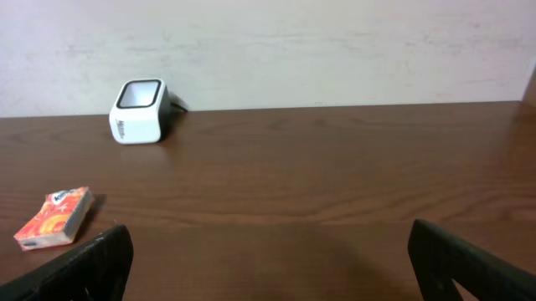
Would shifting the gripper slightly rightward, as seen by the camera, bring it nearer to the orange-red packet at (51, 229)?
no
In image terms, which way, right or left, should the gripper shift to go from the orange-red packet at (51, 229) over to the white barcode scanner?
right
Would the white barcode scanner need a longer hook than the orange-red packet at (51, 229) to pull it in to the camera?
yes
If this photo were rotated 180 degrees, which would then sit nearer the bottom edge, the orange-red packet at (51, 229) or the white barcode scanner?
the white barcode scanner
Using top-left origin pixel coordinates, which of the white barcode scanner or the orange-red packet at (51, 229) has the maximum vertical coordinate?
the orange-red packet
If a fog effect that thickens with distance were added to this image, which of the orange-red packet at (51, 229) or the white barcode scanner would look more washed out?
the white barcode scanner
